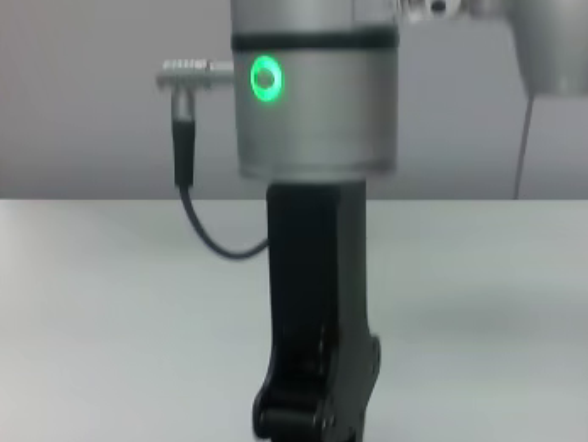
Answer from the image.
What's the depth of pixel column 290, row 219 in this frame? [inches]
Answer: 13.9 in
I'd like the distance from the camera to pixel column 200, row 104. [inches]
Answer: 29.2 in
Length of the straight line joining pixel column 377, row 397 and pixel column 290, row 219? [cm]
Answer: 21.2 cm
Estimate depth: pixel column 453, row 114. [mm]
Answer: 746 mm
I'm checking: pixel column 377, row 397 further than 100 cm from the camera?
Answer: no
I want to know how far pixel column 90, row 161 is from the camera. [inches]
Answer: 29.9 in
